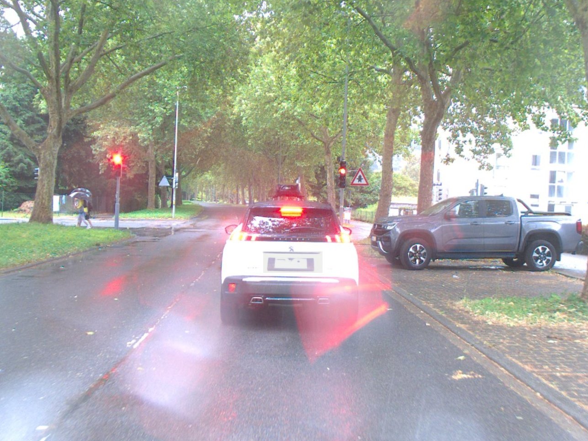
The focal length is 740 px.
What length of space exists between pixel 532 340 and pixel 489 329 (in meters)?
0.80

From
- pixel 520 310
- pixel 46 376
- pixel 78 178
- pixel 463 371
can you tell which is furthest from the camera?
pixel 78 178

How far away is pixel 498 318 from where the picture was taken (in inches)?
391

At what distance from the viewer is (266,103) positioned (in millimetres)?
55582

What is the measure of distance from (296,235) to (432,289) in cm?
539

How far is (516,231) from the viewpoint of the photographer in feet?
60.4

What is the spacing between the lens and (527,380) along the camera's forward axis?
262 inches

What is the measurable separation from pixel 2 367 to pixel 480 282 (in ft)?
35.3

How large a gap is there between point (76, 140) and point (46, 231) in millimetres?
46092

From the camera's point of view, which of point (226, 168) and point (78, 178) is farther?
point (78, 178)

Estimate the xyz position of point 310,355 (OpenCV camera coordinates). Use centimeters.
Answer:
(19, 154, 885)

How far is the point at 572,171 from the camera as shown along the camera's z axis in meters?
58.2

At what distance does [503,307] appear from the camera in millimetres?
10669

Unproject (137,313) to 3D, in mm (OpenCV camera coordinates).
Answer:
(-2135, 1206, 10134)

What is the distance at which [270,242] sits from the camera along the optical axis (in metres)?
8.88

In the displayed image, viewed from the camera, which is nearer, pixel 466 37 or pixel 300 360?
pixel 300 360

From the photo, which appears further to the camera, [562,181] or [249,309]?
[562,181]

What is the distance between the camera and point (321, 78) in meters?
37.3

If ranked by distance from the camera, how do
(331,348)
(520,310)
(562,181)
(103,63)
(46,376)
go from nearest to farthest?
1. (46,376)
2. (331,348)
3. (520,310)
4. (103,63)
5. (562,181)

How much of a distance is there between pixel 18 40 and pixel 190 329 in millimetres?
28725

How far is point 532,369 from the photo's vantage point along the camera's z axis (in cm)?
700

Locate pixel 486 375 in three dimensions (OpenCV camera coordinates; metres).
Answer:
(1.79, 1.37, 6.85)

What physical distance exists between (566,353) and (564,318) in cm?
225
